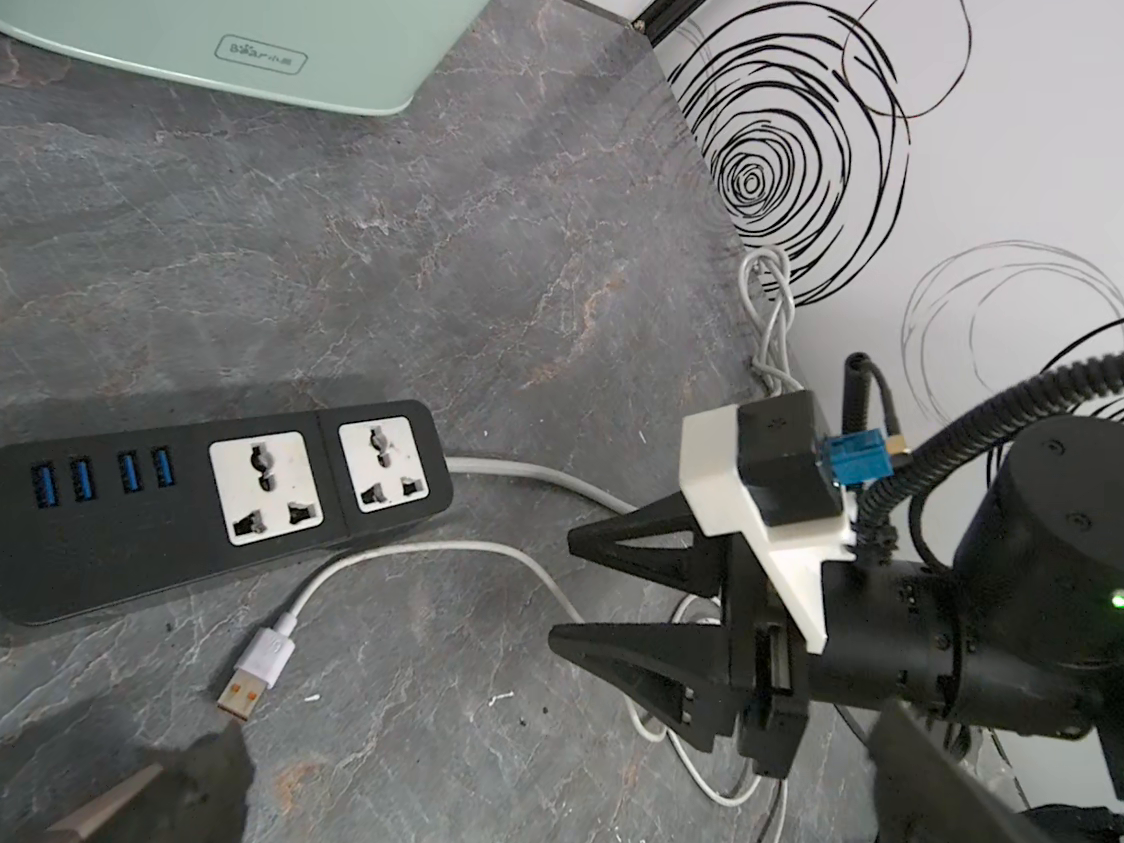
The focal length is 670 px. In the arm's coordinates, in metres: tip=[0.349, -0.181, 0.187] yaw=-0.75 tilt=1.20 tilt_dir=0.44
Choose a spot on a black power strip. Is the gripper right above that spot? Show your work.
Black power strip: at (213, 507)
Spot straight below the gripper: (143, 809)
Gap right in the image ≈ -0.013 m (measured in the arm's xy plane; from this camera angle, the point appears right of the landing spot)
Gap up in the image ≈ 0.078 m
Image right, in the arm's axes = (cos(yaw), sin(yaw)) = (cos(-0.75), sin(-0.75)) = (0.732, -0.682)
Image up, in the arm's axes = (-sin(yaw), cos(yaw)) = (0.682, 0.732)
Move = gap right × image right + gap up × image up = -0.013 × (0.732, -0.682) + 0.078 × (0.682, 0.732) = (0.044, 0.066) m
Target = tip + move = (0.349, -0.181) + (0.044, 0.066) = (0.393, -0.115) m
Distance to move = √(0.044² + 0.066²) = 0.079 m
Lined up (within 0.02 m)? 0.079 ≥ 0.02, so no
